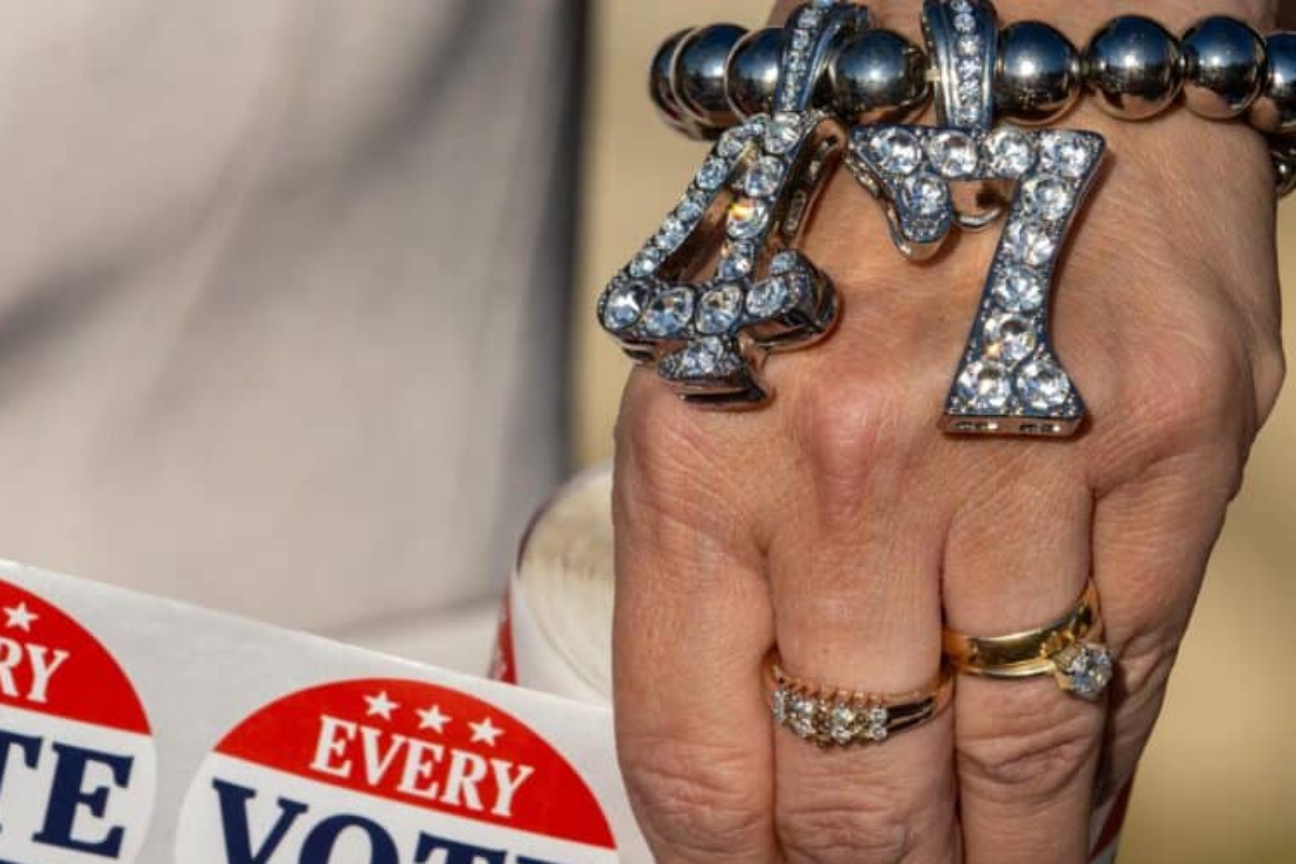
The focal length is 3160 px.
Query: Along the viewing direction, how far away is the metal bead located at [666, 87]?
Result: About 353 mm.
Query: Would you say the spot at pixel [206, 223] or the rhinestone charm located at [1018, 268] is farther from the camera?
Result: Farther: the spot at pixel [206, 223]
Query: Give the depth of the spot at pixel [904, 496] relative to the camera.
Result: 326 mm.
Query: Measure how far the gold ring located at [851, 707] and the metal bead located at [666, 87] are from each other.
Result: Roughly 74 mm.
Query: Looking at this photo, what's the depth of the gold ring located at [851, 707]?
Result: Close to 328 mm.
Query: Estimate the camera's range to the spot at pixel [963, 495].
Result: Around 326 mm.
